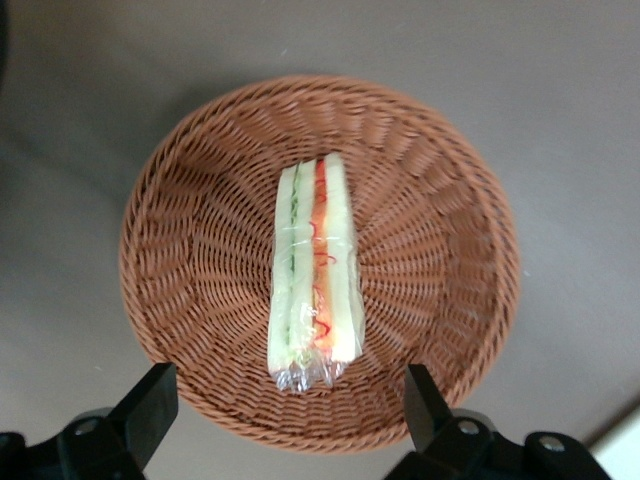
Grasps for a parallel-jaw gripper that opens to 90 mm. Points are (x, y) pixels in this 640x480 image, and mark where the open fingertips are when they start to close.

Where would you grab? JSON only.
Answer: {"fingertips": [[253, 309], [378, 299]]}

